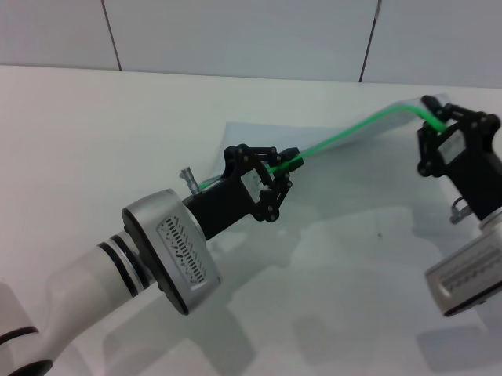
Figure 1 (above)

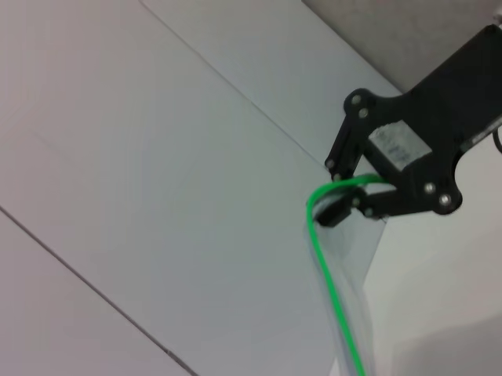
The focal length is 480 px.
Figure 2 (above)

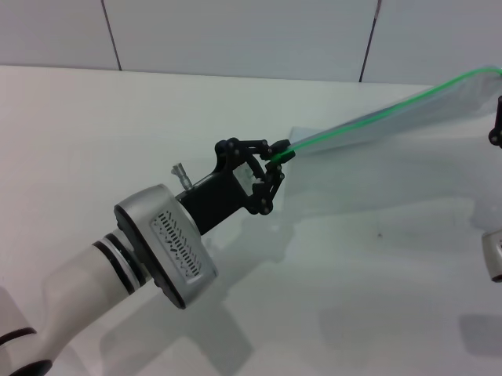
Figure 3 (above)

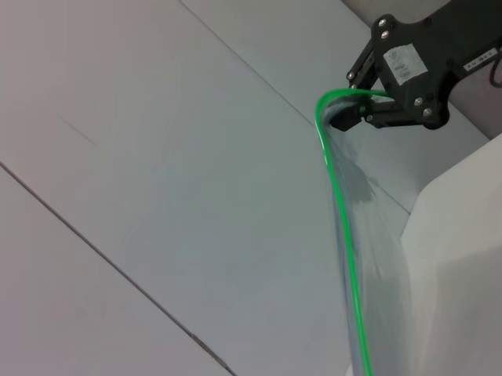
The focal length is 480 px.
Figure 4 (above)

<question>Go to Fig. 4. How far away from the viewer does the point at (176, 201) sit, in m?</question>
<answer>0.589 metres, roughly.</answer>
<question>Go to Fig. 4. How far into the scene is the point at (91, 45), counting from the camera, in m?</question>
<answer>0.631 metres from the camera.</answer>
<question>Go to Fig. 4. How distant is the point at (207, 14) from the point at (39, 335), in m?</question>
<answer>Looks like 0.537 metres.</answer>
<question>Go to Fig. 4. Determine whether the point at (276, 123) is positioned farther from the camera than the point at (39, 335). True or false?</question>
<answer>True.</answer>
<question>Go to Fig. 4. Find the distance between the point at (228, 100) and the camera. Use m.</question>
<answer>Somewhere near 0.706 metres.</answer>
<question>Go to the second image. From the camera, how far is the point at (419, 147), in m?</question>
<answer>I'd say 0.281 metres.</answer>
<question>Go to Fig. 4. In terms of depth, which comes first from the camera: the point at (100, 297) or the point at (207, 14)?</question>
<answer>The nearer one is the point at (100, 297).</answer>
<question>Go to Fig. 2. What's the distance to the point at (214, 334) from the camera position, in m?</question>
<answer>Estimated at 0.550 metres.</answer>
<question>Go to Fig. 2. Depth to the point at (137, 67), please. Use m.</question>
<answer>0.678 metres.</answer>
